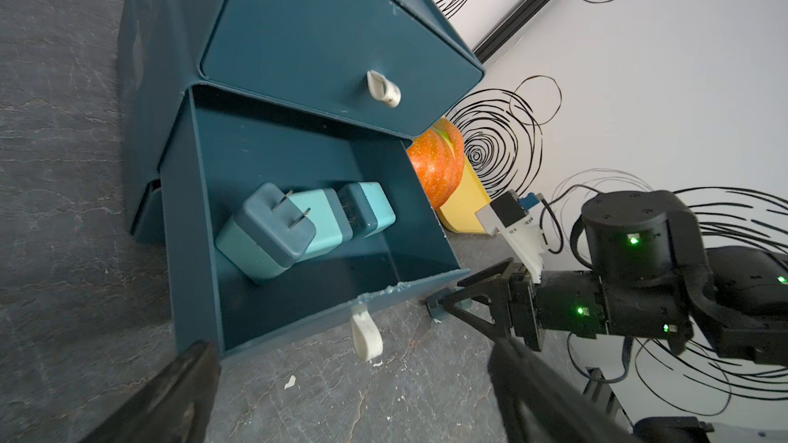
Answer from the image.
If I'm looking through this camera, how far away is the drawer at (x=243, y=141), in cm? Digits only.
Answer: 23.3
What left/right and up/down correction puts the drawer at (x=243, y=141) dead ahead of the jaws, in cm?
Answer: left: 8.4, then up: 0.7
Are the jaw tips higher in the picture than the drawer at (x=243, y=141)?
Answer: no
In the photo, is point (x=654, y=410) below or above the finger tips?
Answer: below
